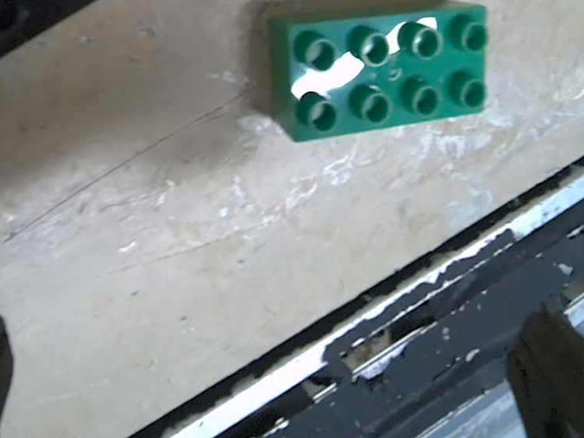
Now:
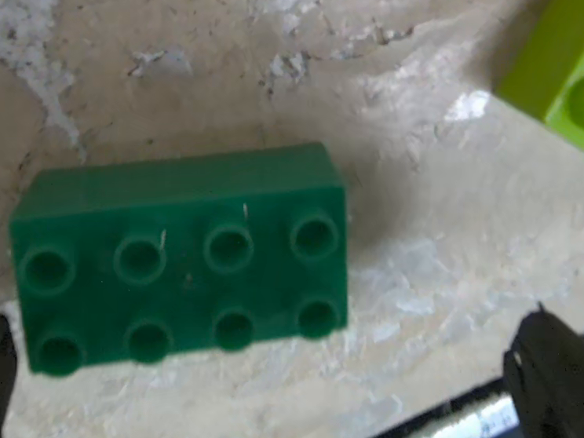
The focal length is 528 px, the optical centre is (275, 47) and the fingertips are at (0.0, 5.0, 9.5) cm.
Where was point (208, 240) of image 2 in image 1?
[416, 38]
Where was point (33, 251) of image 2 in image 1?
[315, 42]
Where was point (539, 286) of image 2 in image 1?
[576, 108]
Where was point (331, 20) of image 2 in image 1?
out of view
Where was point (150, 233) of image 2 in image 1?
[383, 32]
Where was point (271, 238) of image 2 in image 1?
[451, 38]
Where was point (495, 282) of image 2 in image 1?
[550, 104]
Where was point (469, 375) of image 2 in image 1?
[533, 175]
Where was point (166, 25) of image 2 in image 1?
out of view
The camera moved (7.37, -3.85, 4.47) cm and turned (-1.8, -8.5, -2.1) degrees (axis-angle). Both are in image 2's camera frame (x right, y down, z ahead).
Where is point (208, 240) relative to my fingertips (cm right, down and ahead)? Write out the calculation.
Match in image 1: (416, 38)
Lens distortion: small
With the camera's turn undone = (416, 38) rotated by (1.8, 8.5, 2.1) degrees = (505, 27)
Parallax in x = 505 - 208 = 297 px
Pixels from centre = 505 - 275 = 230 px
Depth = (focal length * move right - pixels from centre * move ahead) / parallax = (528 * 7.37 - 230 * 4.47) / 297 = (3891.36 - 1028.1) / 297 = 2863.26 / 297 = 9.6 cm
Right of the camera ~ -1.2 cm
Down from the camera ~ 3.3 cm
From the fingertips = (right, down, depth) - fingertips = (-1.2, 3.3, 9.6) - (0.0, 5.0, 9.5) = (-1.2, -1.7, 0.1) cm
Between the fingers? maybe
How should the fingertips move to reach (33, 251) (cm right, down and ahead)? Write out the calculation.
Match in image 1: (315, 42)
Lens distortion: small
With the camera's turn undone = (315, 42) rotated by (1.8, 8.5, 2.1) degrees = (396, 28)
Parallax in x = 396 - 33 = 363 px
Pixels from centre = 396 - 275 = 121 px
Depth = (focal length * move right - pixels from centre * move ahead) / parallax = (528 * 7.37 - 121 * 4.47) / 363 = (3891.36 - 540.87) / 363 = 3350.49 / 363 = 9.2 cm
Right of the camera ~ -4.2 cm
Down from the camera ~ 3.3 cm
From the fingertips = (right, down, depth) - fingertips = (-4.2, 3.3, 9.2) - (0.0, 5.0, 9.5) = (-4.2, -1.7, -0.3) cm
Between the fingers? maybe
